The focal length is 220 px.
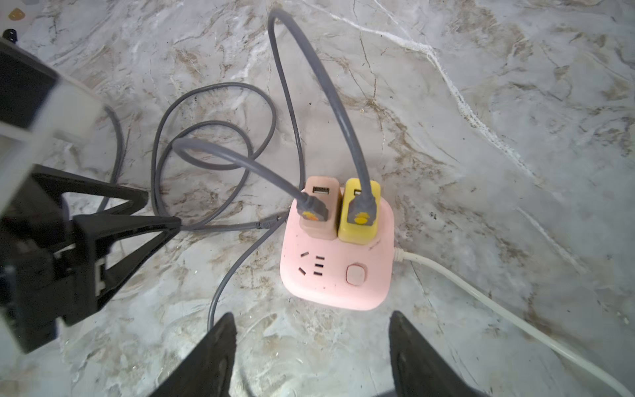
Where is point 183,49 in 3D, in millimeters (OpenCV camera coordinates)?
(-197, -210, 340)

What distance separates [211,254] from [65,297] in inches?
4.61

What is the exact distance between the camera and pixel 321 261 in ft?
0.643

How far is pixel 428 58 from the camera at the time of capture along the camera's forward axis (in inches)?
10.86

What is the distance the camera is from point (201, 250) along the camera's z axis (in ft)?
0.803

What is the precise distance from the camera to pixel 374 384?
0.190m

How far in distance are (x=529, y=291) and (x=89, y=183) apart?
1.232 feet

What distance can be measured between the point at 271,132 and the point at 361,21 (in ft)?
0.641

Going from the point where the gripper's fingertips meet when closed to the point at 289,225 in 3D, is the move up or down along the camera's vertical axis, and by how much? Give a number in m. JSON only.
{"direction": "up", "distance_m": 0.026}

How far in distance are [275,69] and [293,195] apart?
0.249m

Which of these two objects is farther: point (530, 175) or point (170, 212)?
point (170, 212)

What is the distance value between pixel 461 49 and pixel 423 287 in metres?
0.269

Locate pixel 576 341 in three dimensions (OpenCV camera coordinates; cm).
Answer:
(21.2, 10.9, 17.9)

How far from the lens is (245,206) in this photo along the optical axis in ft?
0.828

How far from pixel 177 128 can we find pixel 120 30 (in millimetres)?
238

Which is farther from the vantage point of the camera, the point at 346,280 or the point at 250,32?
the point at 250,32

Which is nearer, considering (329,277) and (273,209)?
(329,277)

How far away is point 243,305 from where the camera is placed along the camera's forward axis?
22.3 centimetres

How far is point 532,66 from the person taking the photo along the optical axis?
0.831 ft

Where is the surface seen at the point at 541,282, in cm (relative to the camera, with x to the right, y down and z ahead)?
(20.0, 6.9, 19.4)

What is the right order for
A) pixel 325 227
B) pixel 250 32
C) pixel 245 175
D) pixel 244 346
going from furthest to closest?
pixel 250 32 > pixel 245 175 > pixel 244 346 > pixel 325 227

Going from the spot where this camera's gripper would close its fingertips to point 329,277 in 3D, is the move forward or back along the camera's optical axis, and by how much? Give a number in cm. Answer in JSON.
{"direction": "forward", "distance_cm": 9.6}

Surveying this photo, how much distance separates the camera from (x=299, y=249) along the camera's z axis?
0.202 metres

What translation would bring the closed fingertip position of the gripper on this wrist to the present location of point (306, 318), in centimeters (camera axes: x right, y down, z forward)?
(-0.6, 5.7, 11.7)

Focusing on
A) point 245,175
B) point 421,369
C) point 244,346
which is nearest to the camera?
point 421,369

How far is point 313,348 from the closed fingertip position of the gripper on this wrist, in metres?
0.134

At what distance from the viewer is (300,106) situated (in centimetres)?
28.1
